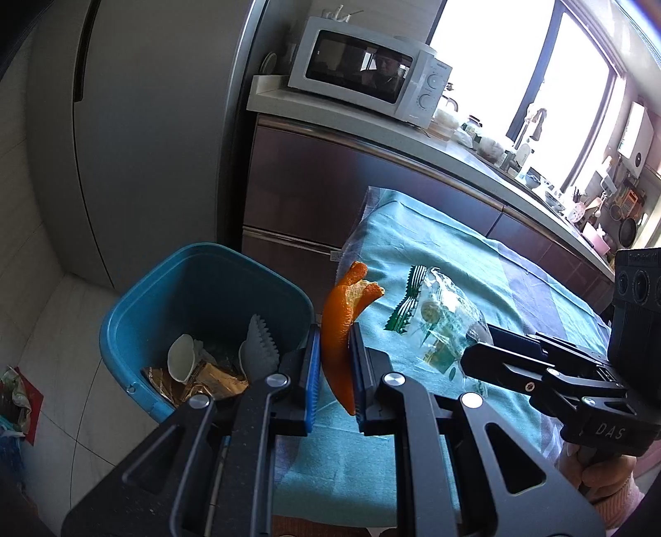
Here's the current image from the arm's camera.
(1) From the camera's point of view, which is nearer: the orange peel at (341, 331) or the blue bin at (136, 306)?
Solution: The nearer one is the orange peel.
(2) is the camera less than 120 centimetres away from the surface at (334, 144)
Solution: yes
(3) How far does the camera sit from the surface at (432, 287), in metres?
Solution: Depth: 0.131 metres.
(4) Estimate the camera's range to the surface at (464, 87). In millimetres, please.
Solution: The depth is 905 millimetres.
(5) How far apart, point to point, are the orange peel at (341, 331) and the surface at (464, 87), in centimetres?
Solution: They're about 138.2 centimetres apart.
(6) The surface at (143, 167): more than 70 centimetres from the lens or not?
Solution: no
